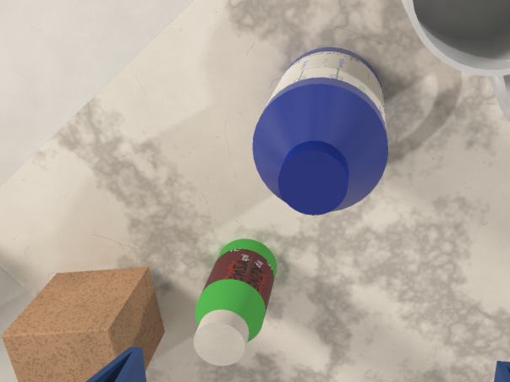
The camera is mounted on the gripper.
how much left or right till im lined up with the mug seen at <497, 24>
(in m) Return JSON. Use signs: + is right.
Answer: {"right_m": 0.093}
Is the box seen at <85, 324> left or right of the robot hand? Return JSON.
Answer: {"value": "left"}
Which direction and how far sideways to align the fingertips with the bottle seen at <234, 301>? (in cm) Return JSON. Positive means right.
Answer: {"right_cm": -5.8}
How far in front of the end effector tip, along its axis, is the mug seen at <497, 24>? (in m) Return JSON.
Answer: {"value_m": 0.243}
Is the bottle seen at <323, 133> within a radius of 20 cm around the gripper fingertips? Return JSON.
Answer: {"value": true}
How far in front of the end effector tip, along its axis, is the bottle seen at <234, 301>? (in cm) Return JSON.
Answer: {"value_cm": 17.6}
